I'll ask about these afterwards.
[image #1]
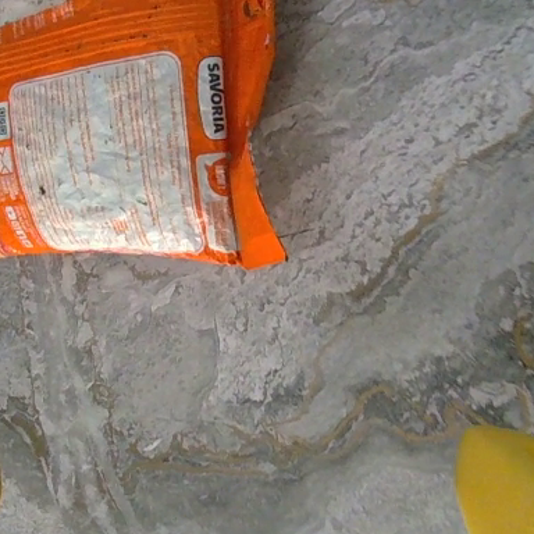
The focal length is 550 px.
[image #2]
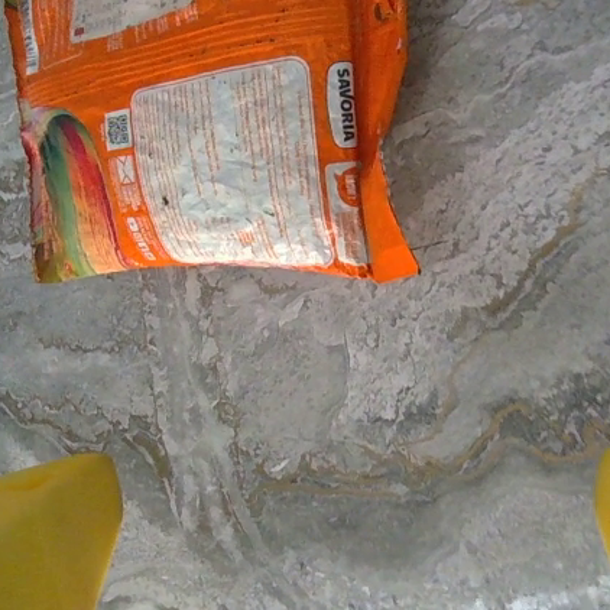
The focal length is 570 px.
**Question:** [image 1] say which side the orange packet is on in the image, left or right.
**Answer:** Left

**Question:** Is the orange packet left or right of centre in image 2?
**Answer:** Left

